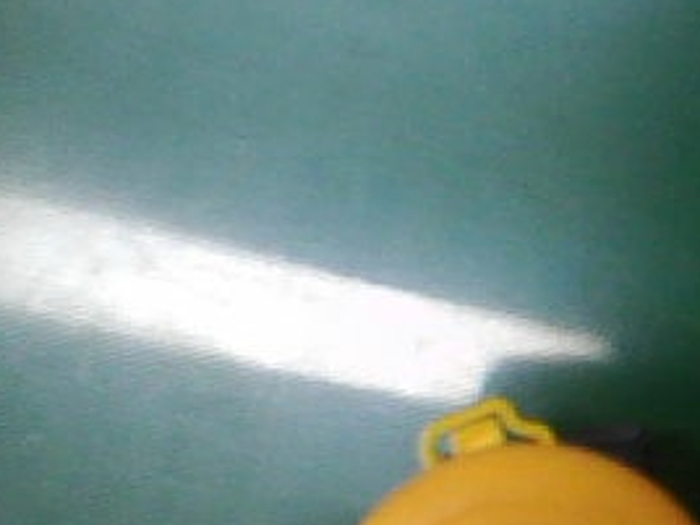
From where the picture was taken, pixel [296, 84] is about 0.202 m away.
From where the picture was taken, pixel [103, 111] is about 0.207 m away.
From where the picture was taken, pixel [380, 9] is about 0.201 m away.
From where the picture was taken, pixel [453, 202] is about 0.194 m away.
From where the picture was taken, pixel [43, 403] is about 0.203 m away.
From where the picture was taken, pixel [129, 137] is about 0.206 m away.
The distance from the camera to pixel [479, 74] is 0.196 m.
